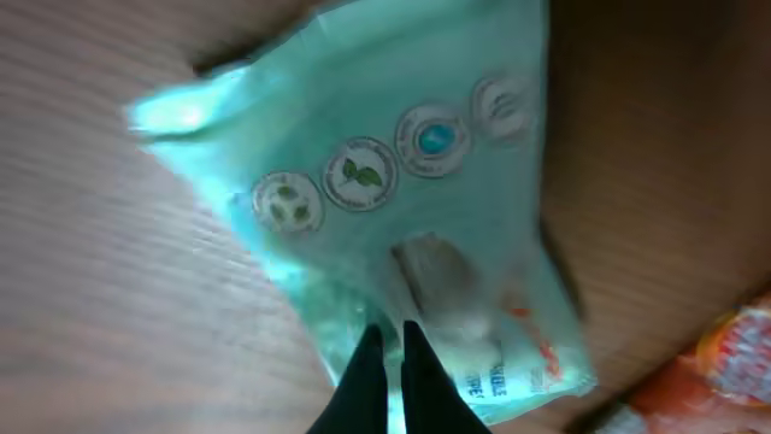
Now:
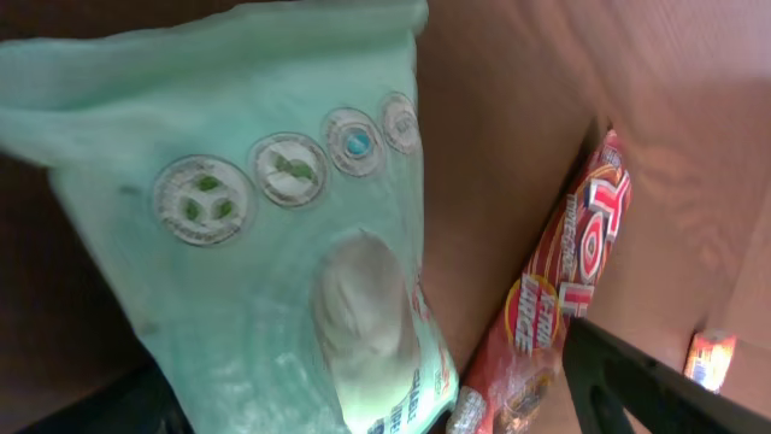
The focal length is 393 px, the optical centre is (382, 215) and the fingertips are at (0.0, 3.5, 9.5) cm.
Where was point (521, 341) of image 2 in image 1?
[729, 383]
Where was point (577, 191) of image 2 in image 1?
out of view
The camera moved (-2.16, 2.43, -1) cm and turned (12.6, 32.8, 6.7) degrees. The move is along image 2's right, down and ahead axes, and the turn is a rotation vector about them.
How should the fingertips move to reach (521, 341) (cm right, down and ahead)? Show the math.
Match in image 1: (729, 383)
Lens distortion: small
With the camera's turn undone = (729, 383) rotated by (-12.6, -32.8, -6.7) degrees = (474, 410)
Shift in y = 410 - 341 = 69 px
Pixels from centre = 410 - 215 = 195 px
Depth = (focal length × move down - pixels from centre × move ahead) / shift = (393 × 2.43 - 195 × (-1)) / 69 = (954.99 - (-195)) / 69 = 1149.99 / 69 = 16.7 cm
Right of the camera = (x - centre x) × depth / focal length = (521 - 382) × 16.7 / 393 = 5.9 cm
Down from the camera = (y - centre y) × depth / focal length = (341 - 215) × 16.7 / 393 = 5.4 cm
Offset = (right, down, depth) - fingertips = (5.9, 5.4, 16.7) - (0.0, 3.5, 9.5) = (5.9, 1.9, 7.2) cm
Is that point where the fingertips would close? no
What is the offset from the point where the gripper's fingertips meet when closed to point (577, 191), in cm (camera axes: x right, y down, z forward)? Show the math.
Match in image 1: out of view, so can't triangulate
Estimated depth ≈ 17.7 cm
Right of the camera = (x - centre x) × depth / focal length = (577 - 382) × 17.7 / 393 = 8.8 cm
Down from the camera = (y - centre y) × depth / focal length = (191 - 215) × 17.7 / 393 = -1.1 cm
Offset = (right, down, depth) - fingertips = (8.8, -1.1, 17.7) - (0.0, 3.5, 9.5) = (8.8, -4.6, 8.2) cm
Is that point where the fingertips would close? no
